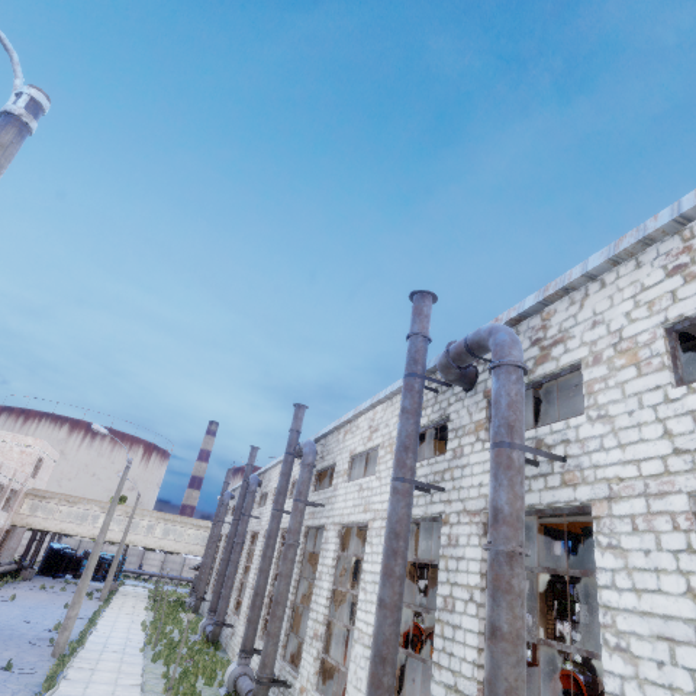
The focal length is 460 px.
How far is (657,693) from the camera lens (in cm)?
572

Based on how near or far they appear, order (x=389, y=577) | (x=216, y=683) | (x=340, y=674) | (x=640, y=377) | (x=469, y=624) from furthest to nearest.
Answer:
(x=216, y=683) > (x=340, y=674) > (x=389, y=577) > (x=469, y=624) > (x=640, y=377)

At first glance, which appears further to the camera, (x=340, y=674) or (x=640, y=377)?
(x=340, y=674)

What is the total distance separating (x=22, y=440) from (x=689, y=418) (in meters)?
56.2

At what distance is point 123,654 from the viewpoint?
79.7 feet

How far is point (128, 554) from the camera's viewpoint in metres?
69.1

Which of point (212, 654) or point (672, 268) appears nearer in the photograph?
point (672, 268)

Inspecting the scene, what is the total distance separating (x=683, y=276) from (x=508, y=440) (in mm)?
3751

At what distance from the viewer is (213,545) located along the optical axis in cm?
4228

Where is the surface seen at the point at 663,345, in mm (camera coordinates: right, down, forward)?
(4845, -35, 6962)

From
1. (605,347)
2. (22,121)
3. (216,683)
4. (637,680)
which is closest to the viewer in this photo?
(22,121)

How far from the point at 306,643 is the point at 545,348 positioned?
46.8ft

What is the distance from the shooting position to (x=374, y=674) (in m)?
9.75

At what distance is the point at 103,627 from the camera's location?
1194 inches

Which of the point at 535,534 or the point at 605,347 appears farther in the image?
the point at 535,534

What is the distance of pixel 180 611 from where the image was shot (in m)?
40.8

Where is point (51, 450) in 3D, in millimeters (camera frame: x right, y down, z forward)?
(-32362, 11159, 52233)

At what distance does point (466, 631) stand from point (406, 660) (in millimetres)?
30020

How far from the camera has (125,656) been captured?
24037mm

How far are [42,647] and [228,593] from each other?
9686 millimetres

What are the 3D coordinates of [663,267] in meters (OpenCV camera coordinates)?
(5.14, -1.31, 7.35)

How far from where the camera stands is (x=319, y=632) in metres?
16.3

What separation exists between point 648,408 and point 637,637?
10.2ft
